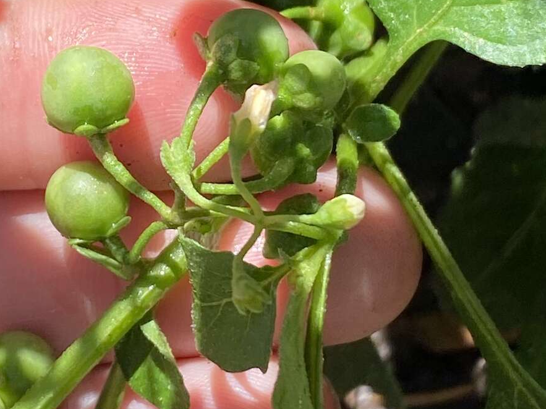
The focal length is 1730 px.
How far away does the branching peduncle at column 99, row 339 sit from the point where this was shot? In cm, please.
about 14.3 cm

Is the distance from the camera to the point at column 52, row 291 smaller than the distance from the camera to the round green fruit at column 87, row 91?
no

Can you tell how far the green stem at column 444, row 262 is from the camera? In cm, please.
about 15.4 cm

